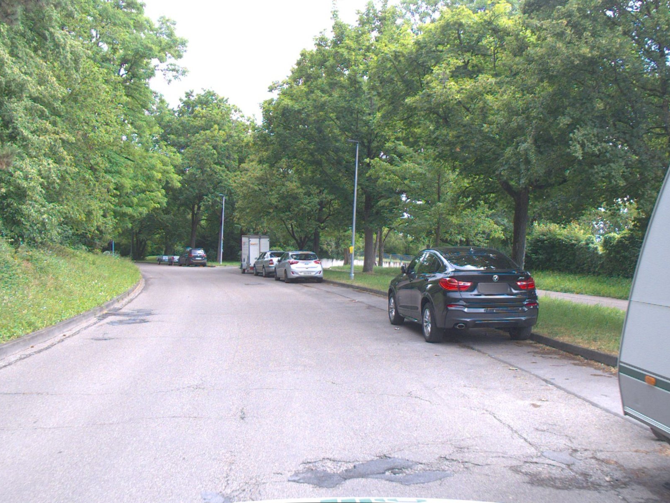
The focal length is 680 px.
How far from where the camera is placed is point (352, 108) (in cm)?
2962

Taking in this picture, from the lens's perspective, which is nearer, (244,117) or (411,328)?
(411,328)

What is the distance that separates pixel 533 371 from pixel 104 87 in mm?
22003

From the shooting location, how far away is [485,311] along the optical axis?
1108 cm

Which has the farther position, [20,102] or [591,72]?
[20,102]

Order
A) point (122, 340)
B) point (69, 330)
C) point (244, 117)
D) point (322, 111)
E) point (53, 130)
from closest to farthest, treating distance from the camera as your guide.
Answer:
1. point (122, 340)
2. point (69, 330)
3. point (53, 130)
4. point (322, 111)
5. point (244, 117)

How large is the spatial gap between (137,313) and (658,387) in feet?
48.6

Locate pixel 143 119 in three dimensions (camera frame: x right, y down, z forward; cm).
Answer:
(-1138, -748, 4026)

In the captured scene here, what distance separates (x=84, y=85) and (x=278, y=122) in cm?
945

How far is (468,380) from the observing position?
8.17 meters

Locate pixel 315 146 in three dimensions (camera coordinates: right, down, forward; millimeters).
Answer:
(-1055, -5359, 36115)

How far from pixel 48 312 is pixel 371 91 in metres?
10.00

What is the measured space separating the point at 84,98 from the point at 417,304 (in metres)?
18.7

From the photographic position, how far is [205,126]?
67394 mm

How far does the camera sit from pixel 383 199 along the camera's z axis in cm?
3105

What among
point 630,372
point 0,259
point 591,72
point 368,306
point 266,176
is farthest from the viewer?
point 266,176

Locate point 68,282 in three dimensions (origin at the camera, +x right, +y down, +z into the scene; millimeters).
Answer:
(-7506, 828, 19110)

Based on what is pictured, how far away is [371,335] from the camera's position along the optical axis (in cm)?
1285

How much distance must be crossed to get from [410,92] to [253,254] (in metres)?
25.9

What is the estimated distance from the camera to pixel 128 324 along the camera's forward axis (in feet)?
47.6

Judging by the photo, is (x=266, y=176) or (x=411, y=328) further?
(x=266, y=176)

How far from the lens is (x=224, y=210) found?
69979 millimetres

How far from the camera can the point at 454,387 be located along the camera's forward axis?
7.71 m
